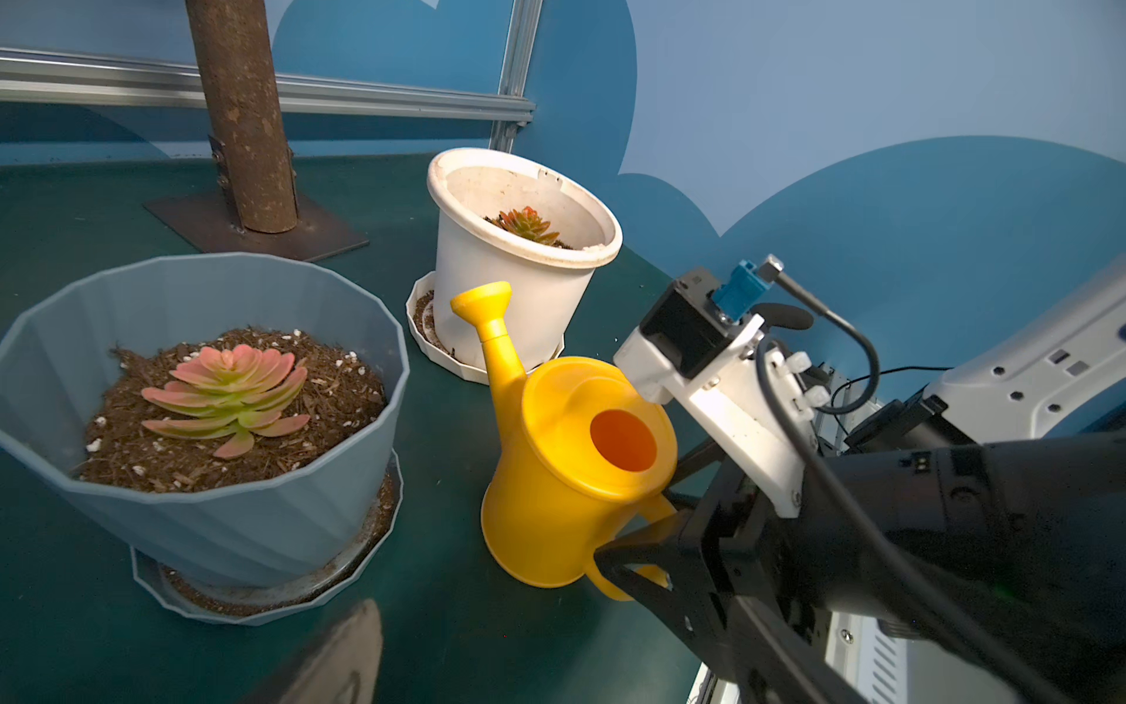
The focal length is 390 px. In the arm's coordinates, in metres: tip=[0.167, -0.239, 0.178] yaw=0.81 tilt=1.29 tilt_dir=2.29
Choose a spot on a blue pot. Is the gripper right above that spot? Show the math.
Blue pot: pixel (255, 534)
Spot straight below the gripper: below the image
Offset right in the image ~ -0.097 m
Offset up in the image ~ 0.038 m
Image right, in the arm's axes = (cos(yaw), sin(yaw)) = (cos(0.81), sin(0.81)) = (0.689, 0.724)
Image up, in the arm's axes = (-sin(yaw), cos(yaw)) = (-0.724, 0.689)
Move = offset right * image right + offset up * image up = -0.097 * (0.689, 0.724) + 0.038 * (-0.724, 0.689) = (-0.094, -0.044) m
Target = tip + move = (0.167, -0.239) + (-0.094, -0.044) = (0.073, -0.283) m
Length of the move = sqrt((-0.094)**2 + (-0.044)**2) = 0.104 m
Lined up (within 0.02 m)? 0.104 >= 0.02, so no
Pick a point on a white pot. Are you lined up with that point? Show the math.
White pot: pixel (482, 182)
Spot straight below the gripper: below the image
Offset right in the image ~ -0.057 m
Offset up in the image ~ 0.353 m
Image right, in the arm's axes = (cos(yaw), sin(yaw)) = (cos(0.81), sin(0.81)) = (0.689, 0.724)
Image up, in the arm's axes = (-sin(yaw), cos(yaw)) = (-0.724, 0.689)
Move = offset right * image right + offset up * image up = -0.057 * (0.689, 0.724) + 0.353 * (-0.724, 0.689) = (-0.295, 0.202) m
Target = tip + move = (0.167, -0.239) + (-0.295, 0.202) = (-0.128, -0.037) m
Length of the move = sqrt((-0.295)**2 + 0.202**2) = 0.358 m
Lined up (within 0.02 m)? 0.358 >= 0.02, so no
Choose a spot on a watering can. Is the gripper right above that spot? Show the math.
Watering can: pixel (588, 443)
Spot straight below the gripper: below the image
Offset right in the image ~ 0.035 m
Offset up in the image ~ 0.093 m
Image right, in the arm's axes = (cos(yaw), sin(yaw)) = (cos(0.81), sin(0.81)) = (0.689, 0.724)
Image up, in the arm's axes = (-sin(yaw), cos(yaw)) = (-0.724, 0.689)
Move = offset right * image right + offset up * image up = 0.035 * (0.689, 0.724) + 0.093 * (-0.724, 0.689) = (-0.043, 0.089) m
Target = tip + move = (0.167, -0.239) + (-0.043, 0.089) = (0.124, -0.150) m
Length of the move = sqrt((-0.043)**2 + 0.089**2) = 0.099 m
Lined up (within 0.02 m)? 0.099 >= 0.02, so no
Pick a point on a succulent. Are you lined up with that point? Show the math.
Succulent: pixel (236, 389)
Spot straight below the gripper: below the image
Offset right in the image ~ -0.131 m
Offset up in the image ~ 0.094 m
Image right, in the arm's axes = (cos(yaw), sin(yaw)) = (cos(0.81), sin(0.81)) = (0.689, 0.724)
Image up, in the arm's axes = (-sin(yaw), cos(yaw)) = (-0.724, 0.689)
Move = offset right * image right + offset up * image up = -0.131 * (0.689, 0.724) + 0.094 * (-0.724, 0.689) = (-0.158, -0.030) m
Target = tip + move = (0.167, -0.239) + (-0.158, -0.030) = (0.009, -0.269) m
Length of the move = sqrt((-0.158)**2 + (-0.030)**2) = 0.161 m
Lined up (within 0.02 m)? 0.161 >= 0.02, so no
